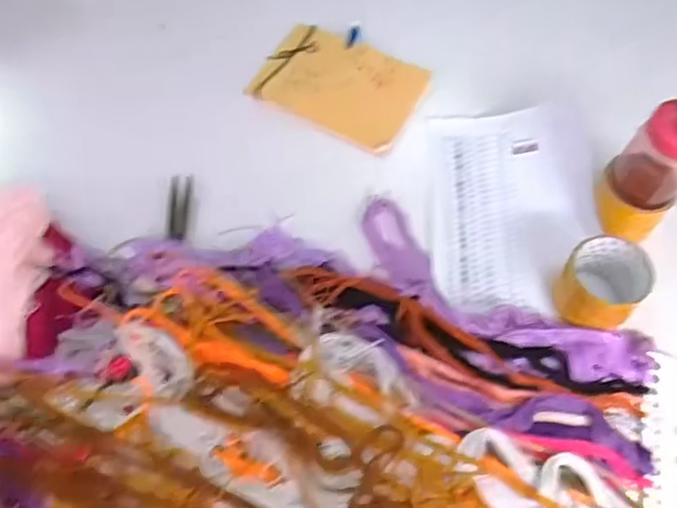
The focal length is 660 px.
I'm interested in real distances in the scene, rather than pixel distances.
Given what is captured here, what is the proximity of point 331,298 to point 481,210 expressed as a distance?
0.237 meters

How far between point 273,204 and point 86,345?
0.268 meters

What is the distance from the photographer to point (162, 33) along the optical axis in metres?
0.921

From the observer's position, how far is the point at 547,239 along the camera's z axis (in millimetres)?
777

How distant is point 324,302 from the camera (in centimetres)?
68.4

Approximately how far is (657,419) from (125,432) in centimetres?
52.8

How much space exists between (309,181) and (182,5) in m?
0.342

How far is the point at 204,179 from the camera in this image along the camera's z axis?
0.820 meters

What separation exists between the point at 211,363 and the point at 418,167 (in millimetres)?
365

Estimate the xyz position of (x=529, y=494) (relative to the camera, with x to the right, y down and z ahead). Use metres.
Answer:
(0.178, 0.224, 0.612)

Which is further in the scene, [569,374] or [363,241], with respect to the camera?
[363,241]

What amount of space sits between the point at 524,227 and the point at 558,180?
7.2 centimetres

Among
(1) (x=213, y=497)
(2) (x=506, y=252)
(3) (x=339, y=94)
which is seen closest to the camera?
(1) (x=213, y=497)

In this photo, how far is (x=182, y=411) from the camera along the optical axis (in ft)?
2.028

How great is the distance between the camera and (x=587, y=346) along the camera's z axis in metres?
0.684

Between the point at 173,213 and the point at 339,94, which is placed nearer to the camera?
the point at 173,213

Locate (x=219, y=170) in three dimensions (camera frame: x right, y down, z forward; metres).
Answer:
(-0.149, -0.104, 0.825)

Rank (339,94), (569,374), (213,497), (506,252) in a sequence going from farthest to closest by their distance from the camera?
(339,94)
(506,252)
(569,374)
(213,497)

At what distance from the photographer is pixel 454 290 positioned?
0.748 m

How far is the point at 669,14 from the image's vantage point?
1026 millimetres

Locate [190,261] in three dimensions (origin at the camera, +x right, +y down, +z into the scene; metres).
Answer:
(-0.165, 0.008, 0.734)

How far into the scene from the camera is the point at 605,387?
2.235ft

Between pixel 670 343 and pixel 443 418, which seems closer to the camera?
pixel 443 418
